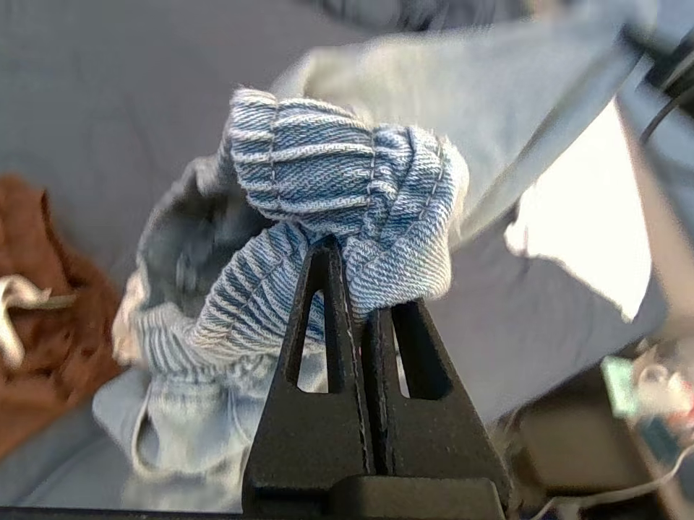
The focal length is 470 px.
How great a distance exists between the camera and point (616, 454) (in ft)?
4.065

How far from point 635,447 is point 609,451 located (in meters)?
0.086

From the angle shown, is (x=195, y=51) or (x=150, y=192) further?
(x=195, y=51)

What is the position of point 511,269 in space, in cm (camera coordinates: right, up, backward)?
(33.9, -2.0, -100.5)

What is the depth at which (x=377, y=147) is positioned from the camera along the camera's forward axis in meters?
0.115

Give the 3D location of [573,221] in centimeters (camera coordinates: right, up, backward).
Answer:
(53.0, 9.1, -114.6)

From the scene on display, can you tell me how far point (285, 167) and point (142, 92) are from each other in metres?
0.656

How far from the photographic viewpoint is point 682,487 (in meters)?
1.159

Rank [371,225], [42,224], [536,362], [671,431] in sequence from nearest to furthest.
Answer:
[371,225], [42,224], [536,362], [671,431]

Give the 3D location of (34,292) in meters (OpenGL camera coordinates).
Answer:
(-0.274, -0.028, -0.388)

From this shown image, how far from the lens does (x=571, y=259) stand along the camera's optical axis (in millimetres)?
1105

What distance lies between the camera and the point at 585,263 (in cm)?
112.2

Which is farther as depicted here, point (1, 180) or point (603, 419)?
point (603, 419)

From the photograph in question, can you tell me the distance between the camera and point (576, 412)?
1318 millimetres

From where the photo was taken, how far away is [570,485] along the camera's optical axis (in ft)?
4.486

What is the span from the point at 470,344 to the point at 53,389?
659 mm

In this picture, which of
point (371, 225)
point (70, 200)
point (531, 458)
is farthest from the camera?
point (531, 458)

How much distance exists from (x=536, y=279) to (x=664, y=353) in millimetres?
553

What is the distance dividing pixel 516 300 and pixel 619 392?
1.387ft

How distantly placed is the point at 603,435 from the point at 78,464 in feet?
4.209

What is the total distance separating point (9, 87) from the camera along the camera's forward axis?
0.555 meters

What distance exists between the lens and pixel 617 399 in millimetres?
1133

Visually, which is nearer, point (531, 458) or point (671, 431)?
point (671, 431)
